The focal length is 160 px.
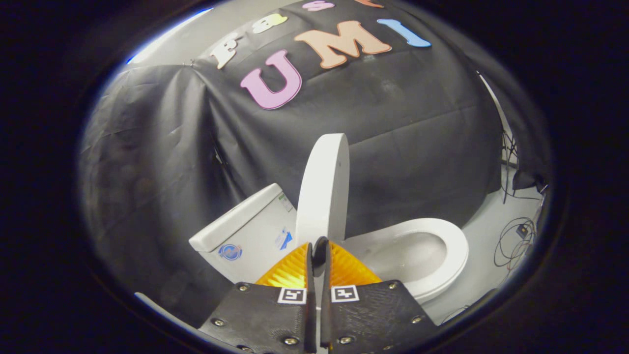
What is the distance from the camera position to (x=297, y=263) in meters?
0.104

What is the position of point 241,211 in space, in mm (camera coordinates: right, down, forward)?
(-180, 75, 339)

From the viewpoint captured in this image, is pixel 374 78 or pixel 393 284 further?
pixel 374 78

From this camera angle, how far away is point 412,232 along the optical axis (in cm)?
41.0

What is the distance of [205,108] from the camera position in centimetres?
66.9

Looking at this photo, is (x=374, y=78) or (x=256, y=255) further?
(x=374, y=78)

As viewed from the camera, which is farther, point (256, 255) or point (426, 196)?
point (426, 196)

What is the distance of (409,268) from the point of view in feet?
1.201

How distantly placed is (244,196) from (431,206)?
0.897 m

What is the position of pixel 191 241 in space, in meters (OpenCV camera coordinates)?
(-0.289, 0.151, 0.258)

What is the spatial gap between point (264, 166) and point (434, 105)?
2.874 ft

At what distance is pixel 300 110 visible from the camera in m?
0.658

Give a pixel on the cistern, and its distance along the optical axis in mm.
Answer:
[245, 231], 329 mm

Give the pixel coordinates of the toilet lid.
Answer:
(322, 190)

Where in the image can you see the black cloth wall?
(147, 147)

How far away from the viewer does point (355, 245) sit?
1.705ft

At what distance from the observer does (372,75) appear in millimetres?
491

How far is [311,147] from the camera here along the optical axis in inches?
28.04

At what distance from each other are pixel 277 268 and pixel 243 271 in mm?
270

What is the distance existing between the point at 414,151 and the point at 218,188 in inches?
34.68
